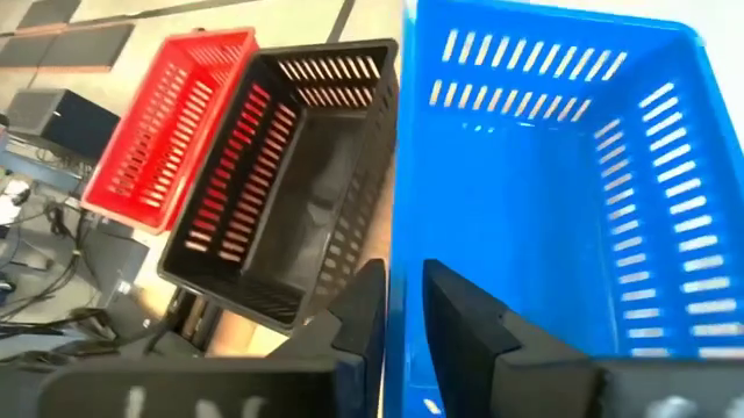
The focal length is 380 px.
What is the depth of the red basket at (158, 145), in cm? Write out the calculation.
Physical size ≈ 16.4 cm
Edge pixels: (121, 222), (213, 32)
Apparent size = sqrt((213 - 121)^2 + (222 - 32)^2) = 211 px
Distance from the camera = focal length * physical size / apparent size = 380 * 16.4 / 211 = 29.5 cm
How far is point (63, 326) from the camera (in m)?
0.456
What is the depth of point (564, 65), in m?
0.183
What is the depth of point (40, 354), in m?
0.335
